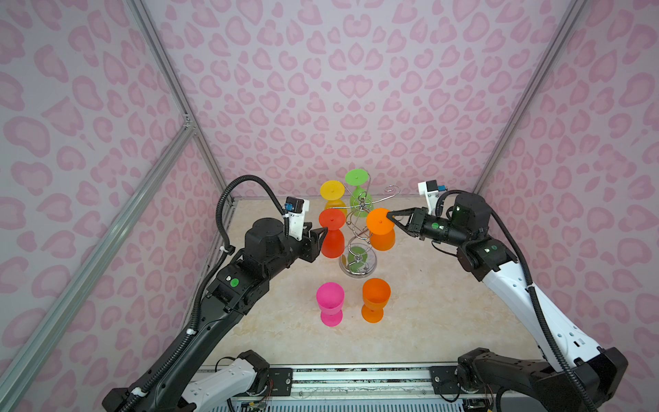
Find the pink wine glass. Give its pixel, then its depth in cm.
(330, 296), 82.7 cm
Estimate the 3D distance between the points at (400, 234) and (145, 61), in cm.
103.8
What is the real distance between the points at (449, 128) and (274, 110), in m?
0.671
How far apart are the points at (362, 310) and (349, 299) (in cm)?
6.1
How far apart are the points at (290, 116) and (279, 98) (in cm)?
7.3
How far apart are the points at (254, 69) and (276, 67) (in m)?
0.073
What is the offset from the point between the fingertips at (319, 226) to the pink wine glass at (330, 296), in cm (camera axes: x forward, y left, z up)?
16.3, -2.4, -22.8
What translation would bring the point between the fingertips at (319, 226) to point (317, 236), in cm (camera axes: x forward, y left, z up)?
-8.0, -0.3, -2.0
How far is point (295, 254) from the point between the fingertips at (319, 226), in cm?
13.1
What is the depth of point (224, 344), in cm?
82.1
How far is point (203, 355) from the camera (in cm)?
42.2
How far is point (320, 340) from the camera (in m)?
0.830
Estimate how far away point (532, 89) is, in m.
0.857
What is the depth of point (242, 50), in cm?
80.2
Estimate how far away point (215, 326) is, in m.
0.419
